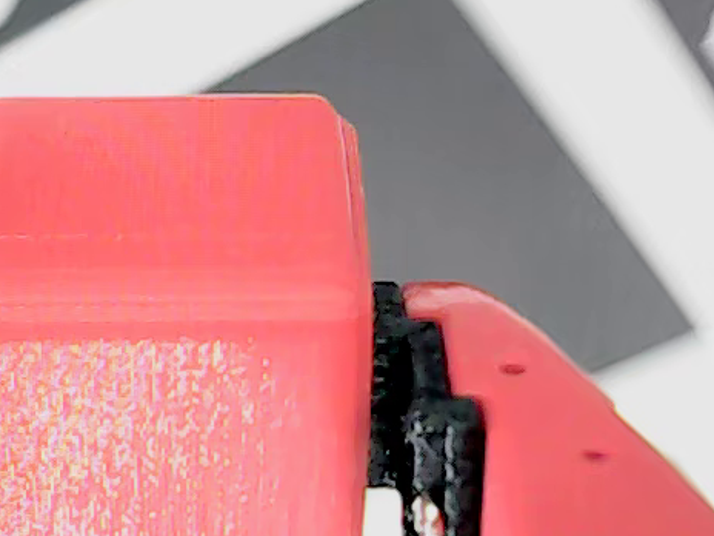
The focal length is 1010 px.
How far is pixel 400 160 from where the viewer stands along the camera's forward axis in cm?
9.8

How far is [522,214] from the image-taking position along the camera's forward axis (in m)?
0.100

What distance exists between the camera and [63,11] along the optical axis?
8.8cm

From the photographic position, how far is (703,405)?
0.359 feet

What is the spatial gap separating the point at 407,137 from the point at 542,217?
16mm

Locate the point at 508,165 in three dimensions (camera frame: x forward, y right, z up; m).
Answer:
(0.099, 0.015, 0.010)

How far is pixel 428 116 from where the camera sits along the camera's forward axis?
0.096 metres

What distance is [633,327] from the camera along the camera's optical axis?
0.347ft

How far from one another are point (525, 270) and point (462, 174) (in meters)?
0.012

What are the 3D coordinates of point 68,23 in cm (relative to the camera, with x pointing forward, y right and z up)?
(8.9, -2.6, 2.2)

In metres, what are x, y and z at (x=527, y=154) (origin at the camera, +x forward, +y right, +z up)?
(0.098, 0.017, 0.011)

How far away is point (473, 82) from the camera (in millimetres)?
95

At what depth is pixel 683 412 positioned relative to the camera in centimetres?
11.0

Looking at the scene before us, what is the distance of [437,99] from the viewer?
95 mm
